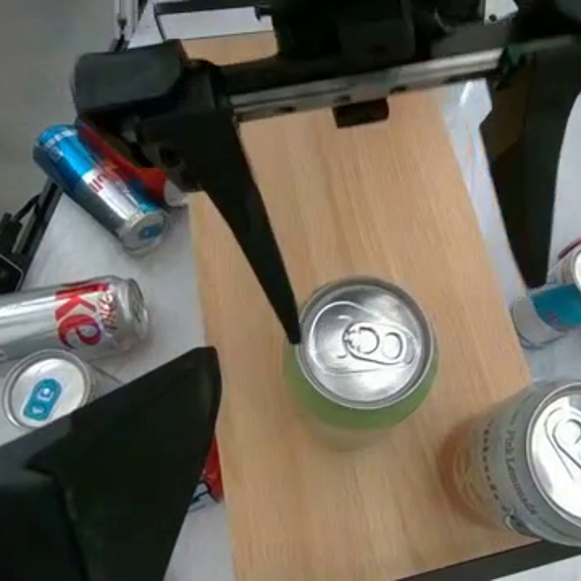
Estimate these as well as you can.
**Question:** gripper aperture needed for the green can at (362, 355) in millimetres?
**Answer:** 62

**Question:** What distance separates the silver-pink can at (575, 460) from the green can at (362, 355) in millimetres?
**Answer:** 89

**Question:** From the camera, how far is the silver-pink can at (575, 460) in millimetres?
**Answer:** 196

